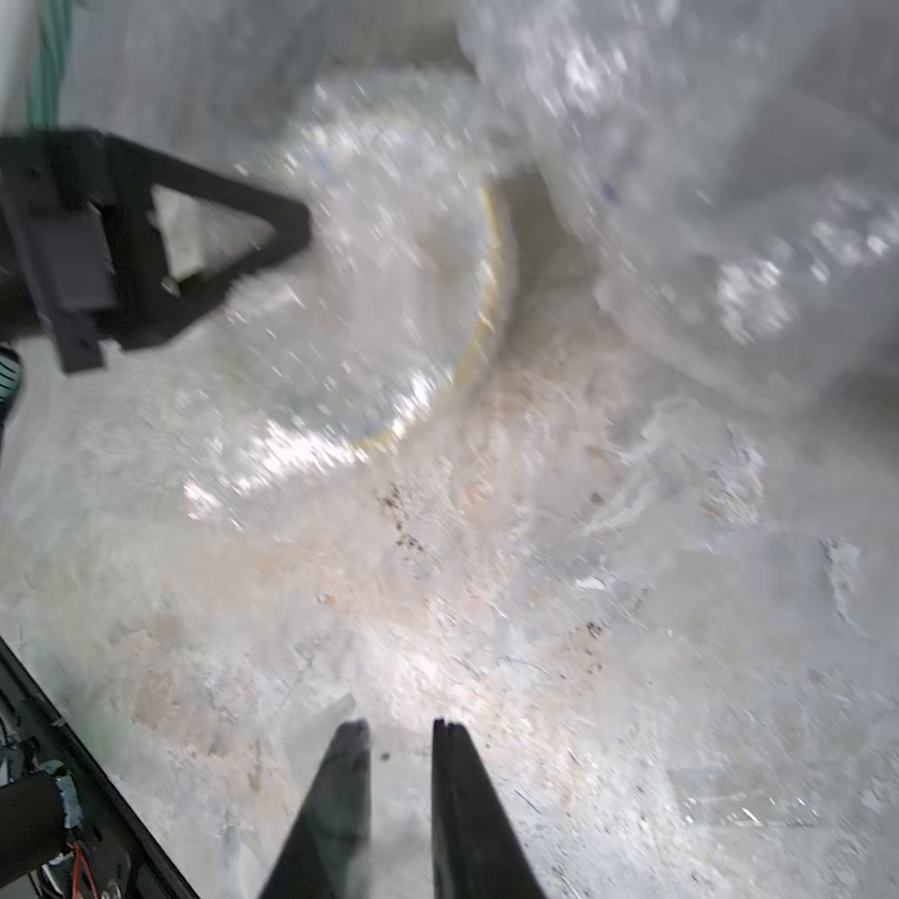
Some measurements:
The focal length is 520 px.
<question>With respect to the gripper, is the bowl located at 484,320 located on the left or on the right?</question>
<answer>right</answer>
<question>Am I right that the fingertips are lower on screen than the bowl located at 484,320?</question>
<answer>yes</answer>
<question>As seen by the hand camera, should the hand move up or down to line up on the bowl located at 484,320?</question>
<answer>up</answer>
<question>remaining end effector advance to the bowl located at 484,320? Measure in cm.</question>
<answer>11.4</answer>
